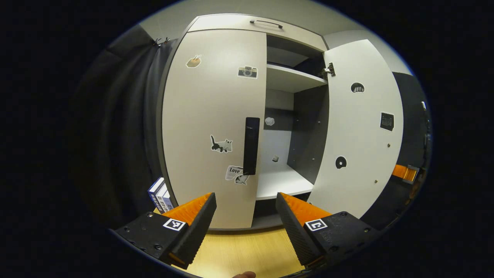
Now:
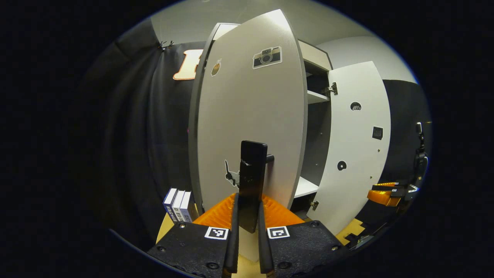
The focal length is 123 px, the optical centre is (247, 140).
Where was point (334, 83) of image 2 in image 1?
[330, 64]
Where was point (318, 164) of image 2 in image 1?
[315, 159]
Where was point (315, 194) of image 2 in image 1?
[309, 194]
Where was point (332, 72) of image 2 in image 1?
[327, 52]
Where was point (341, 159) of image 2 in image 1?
[340, 154]
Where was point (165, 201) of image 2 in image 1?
[150, 189]
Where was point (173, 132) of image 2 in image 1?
hidden
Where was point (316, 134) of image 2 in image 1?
[313, 124]
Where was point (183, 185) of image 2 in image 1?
hidden
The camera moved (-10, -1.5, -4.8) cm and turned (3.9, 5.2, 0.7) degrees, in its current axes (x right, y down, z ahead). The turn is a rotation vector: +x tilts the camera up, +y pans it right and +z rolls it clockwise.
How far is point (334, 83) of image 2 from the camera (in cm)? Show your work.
Same point in image 1: (330, 64)
Lens distortion: too large to triangulate
Depth by eye ≈ 35.9 cm
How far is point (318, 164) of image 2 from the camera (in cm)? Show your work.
Same point in image 1: (315, 159)
Lens distortion: too large to triangulate
Depth by eye ≈ 48.3 cm
